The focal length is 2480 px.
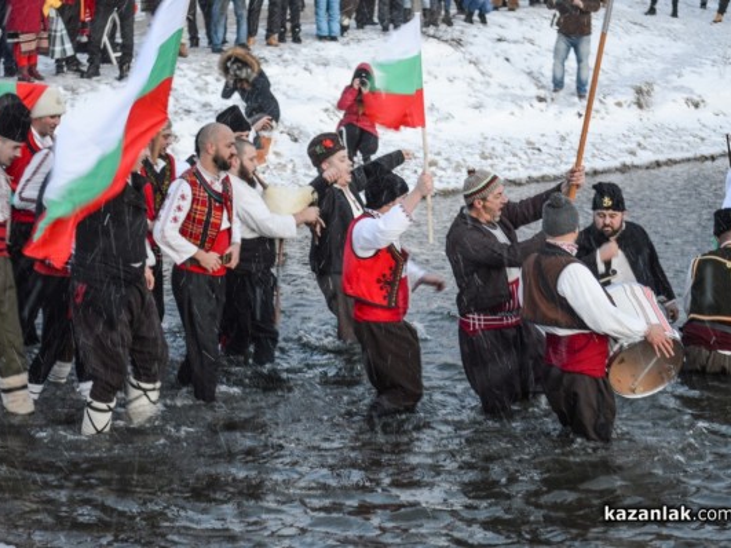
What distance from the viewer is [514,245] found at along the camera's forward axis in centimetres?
1647

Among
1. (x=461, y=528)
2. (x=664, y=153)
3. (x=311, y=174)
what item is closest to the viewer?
(x=461, y=528)

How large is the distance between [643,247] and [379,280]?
2408mm

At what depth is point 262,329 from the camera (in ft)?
63.0

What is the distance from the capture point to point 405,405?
16.8 m

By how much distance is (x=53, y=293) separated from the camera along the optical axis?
1739 cm

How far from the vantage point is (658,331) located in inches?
564

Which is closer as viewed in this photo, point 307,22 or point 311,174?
point 311,174

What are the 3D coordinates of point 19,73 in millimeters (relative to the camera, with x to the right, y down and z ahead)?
(-4724, -2738, 33890)

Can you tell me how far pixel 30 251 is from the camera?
46.7 ft

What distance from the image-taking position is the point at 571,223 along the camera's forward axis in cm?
1446

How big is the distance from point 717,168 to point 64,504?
27.6 m

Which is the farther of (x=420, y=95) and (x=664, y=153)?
(x=664, y=153)

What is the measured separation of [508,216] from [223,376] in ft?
9.17

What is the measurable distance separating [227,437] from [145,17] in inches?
1171

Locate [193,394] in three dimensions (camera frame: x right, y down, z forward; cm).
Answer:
(-123, 86, 1771)

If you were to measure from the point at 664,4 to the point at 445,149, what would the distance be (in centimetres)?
2143

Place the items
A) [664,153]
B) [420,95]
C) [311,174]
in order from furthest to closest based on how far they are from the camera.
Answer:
[664,153]
[311,174]
[420,95]

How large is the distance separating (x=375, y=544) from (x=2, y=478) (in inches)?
105

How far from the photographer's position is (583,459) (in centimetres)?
1511

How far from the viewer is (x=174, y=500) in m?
14.0

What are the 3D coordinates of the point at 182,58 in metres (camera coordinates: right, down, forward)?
(-2.87, -3.38, 38.86)

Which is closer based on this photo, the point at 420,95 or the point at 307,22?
the point at 420,95
